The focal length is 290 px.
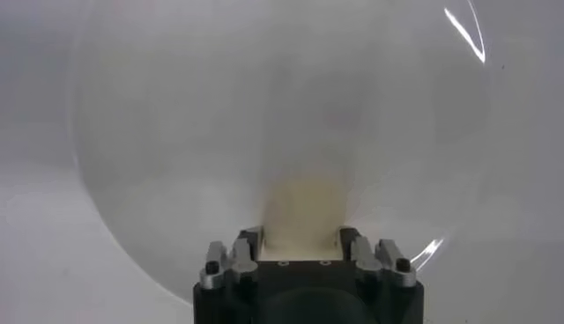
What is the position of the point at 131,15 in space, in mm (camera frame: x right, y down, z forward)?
(-103, -102, 194)

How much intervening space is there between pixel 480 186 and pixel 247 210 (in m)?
0.211

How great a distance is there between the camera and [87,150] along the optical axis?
200 millimetres

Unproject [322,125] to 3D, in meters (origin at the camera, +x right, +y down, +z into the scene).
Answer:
(0.030, -0.033, 0.227)

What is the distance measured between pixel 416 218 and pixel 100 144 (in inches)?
10.09

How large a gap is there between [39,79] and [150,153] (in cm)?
8.4

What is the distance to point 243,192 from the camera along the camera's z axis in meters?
0.223

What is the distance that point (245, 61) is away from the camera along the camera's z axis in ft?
0.692

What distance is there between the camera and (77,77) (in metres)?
0.194

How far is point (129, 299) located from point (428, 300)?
25.7 cm

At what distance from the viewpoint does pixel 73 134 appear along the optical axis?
0.650 ft

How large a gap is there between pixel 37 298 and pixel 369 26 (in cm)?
31.8

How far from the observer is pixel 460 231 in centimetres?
26.4

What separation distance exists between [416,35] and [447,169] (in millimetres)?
116

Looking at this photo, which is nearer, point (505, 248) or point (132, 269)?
point (132, 269)

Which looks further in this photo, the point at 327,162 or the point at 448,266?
the point at 448,266

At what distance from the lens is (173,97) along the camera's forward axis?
20.5cm

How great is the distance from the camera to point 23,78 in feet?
0.621

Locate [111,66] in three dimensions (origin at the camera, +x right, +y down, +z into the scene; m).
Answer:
(-0.117, -0.069, 0.196)

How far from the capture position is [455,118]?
0.811 feet

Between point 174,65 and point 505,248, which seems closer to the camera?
point 174,65
